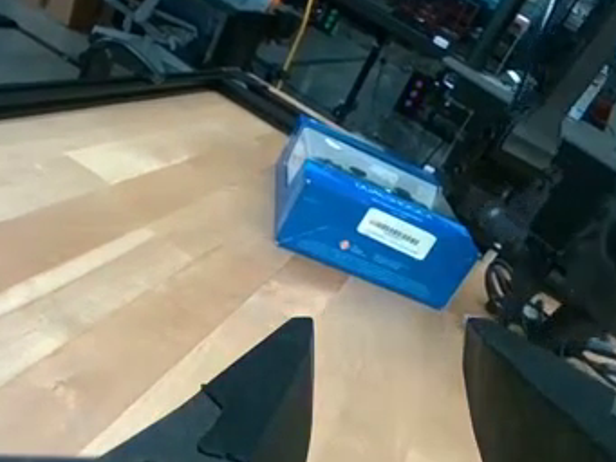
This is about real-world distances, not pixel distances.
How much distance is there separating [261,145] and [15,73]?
220.9cm

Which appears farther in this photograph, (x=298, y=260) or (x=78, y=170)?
(x=298, y=260)

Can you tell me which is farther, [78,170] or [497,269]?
[497,269]

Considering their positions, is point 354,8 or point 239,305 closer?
point 239,305

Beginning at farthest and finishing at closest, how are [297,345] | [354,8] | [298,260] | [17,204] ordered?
[354,8], [298,260], [17,204], [297,345]

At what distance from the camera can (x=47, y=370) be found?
28.5 cm

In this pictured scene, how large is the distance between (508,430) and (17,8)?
3.605m

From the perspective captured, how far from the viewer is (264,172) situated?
63.0cm

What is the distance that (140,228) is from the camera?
1.411 ft

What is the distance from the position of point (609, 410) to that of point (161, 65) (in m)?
0.680

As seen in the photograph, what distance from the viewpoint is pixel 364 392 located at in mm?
386

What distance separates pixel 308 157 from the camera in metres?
0.515

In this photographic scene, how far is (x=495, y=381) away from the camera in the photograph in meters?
0.085

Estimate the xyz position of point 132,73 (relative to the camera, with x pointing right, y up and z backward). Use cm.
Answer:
(-18.8, 17.0, -64.2)

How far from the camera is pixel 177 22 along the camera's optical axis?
125.89 inches

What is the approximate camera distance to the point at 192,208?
491 millimetres

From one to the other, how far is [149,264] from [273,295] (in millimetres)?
95

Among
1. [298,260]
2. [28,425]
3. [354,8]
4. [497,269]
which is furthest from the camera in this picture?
[354,8]

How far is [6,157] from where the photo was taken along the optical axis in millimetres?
423

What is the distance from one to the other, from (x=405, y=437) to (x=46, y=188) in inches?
11.72

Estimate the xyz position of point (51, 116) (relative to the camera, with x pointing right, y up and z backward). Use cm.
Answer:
(-21.9, 9.8, -51.1)

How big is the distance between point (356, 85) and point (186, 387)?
11.559ft

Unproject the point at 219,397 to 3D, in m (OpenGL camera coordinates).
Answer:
(-0.011, -0.021, -0.074)
